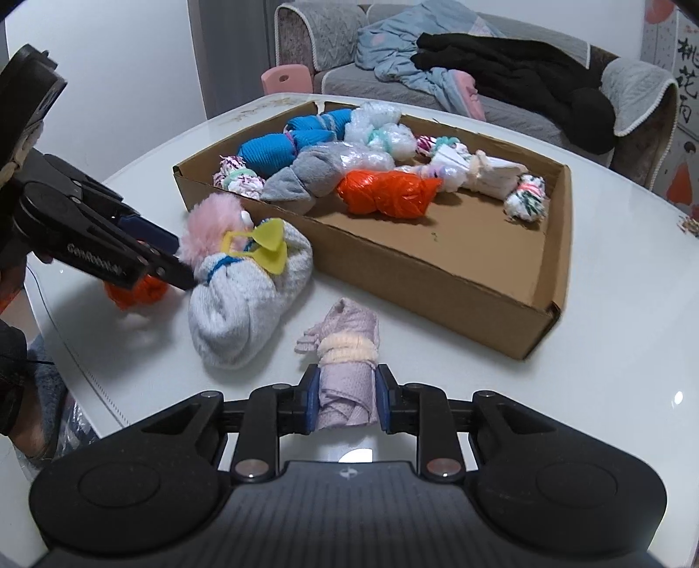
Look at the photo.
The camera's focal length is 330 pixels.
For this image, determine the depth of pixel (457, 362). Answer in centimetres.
About 17.4 cm.
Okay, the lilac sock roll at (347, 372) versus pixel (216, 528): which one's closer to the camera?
Pixel (216, 528).
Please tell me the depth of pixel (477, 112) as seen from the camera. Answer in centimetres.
About 87.9 cm.
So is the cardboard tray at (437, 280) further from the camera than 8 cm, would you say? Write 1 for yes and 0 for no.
1
